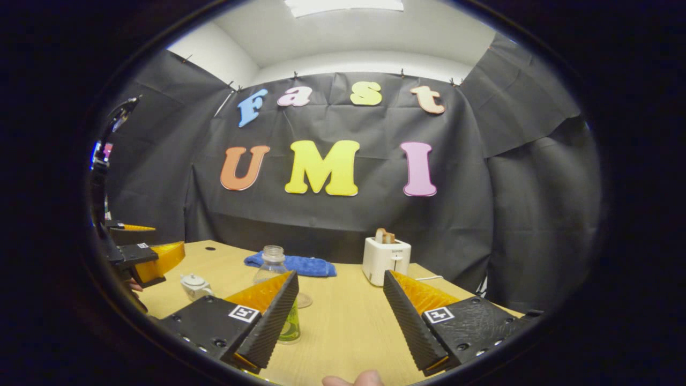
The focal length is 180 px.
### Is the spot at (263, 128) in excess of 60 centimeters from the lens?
Yes

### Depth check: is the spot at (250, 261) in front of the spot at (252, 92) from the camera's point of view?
Yes

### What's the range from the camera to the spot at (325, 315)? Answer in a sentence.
The spot at (325, 315) sits about 31.0 centimeters away.

